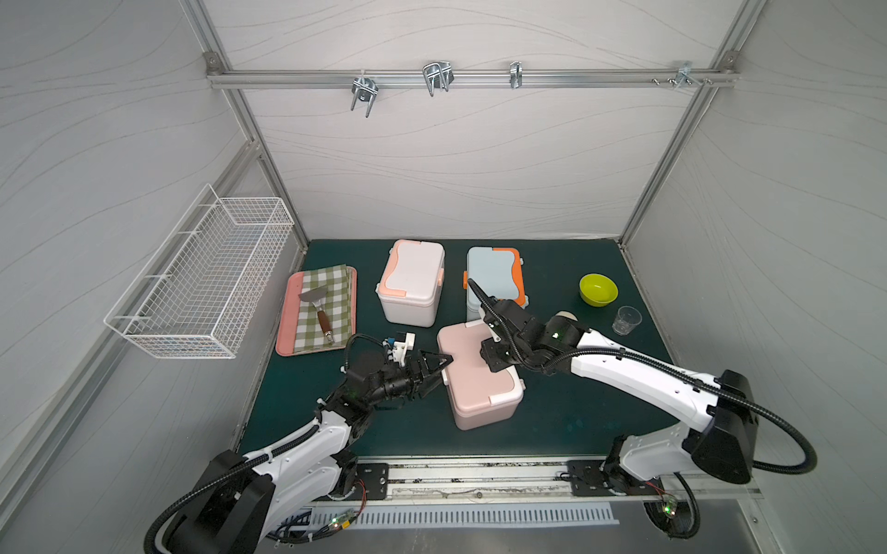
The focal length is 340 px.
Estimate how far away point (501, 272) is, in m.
0.955
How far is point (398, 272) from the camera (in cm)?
95.2
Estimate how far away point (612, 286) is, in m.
1.060
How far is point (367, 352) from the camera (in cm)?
66.3
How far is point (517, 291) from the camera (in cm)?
90.7
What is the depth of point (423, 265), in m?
0.966
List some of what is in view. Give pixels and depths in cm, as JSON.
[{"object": "clear plastic cup", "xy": [627, 317], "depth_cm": 99.7}, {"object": "green bowl", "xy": [597, 290], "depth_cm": 108.3}]
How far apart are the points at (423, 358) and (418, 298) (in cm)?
22.1
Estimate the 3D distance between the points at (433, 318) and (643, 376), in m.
0.609
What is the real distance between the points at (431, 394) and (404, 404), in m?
0.092
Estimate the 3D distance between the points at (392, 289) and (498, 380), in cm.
37.3
